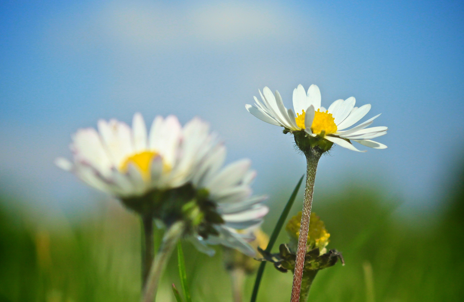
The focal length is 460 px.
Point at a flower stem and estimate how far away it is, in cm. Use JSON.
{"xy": [147, 247], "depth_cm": 6.7}
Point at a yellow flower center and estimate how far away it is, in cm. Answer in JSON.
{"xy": [142, 163], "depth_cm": 6.8}
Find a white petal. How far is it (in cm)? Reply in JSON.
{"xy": [166, 138], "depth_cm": 7.4}
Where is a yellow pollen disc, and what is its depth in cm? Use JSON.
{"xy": [318, 122], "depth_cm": 8.4}
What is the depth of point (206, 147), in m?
0.064
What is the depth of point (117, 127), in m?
0.073
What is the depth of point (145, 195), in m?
0.064
